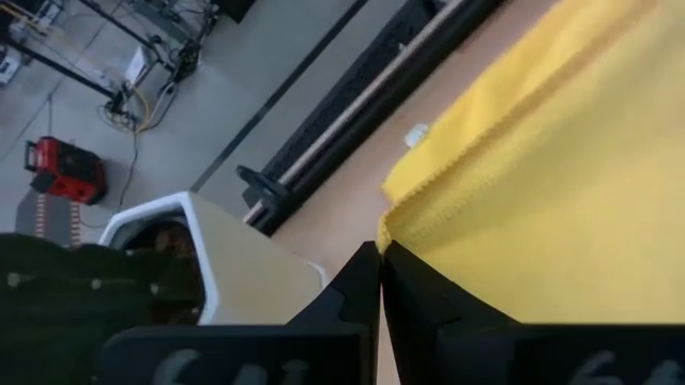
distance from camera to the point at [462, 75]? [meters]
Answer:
0.282 m.
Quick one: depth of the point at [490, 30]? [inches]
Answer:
11.1 in.
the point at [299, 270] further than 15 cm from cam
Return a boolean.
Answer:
True
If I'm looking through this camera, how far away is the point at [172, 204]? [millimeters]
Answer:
197 mm.
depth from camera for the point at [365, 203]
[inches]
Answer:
11.5 in.
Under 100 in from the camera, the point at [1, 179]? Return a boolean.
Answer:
False
